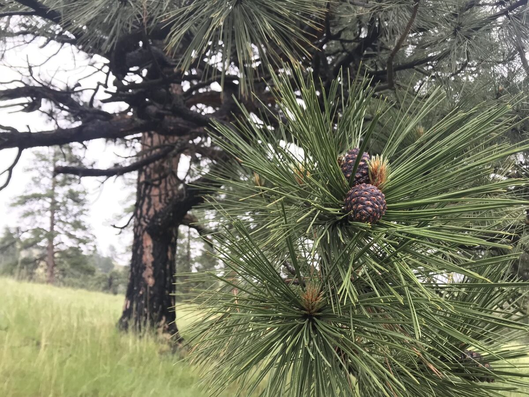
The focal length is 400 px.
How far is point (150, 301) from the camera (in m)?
5.11
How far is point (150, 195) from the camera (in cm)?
556.4
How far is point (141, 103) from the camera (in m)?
4.57
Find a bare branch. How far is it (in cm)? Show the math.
Pixel: (114, 169)
Edge pixels: (55, 174), (182, 145)
Size in the image = sqrt((182 - 55)**2 + (174 - 145)**2) = 130 px
True size ~ 146.1 cm
Depth = focal length * true size / size in the image = 400 * 146.1 / 130 = 449.5 cm
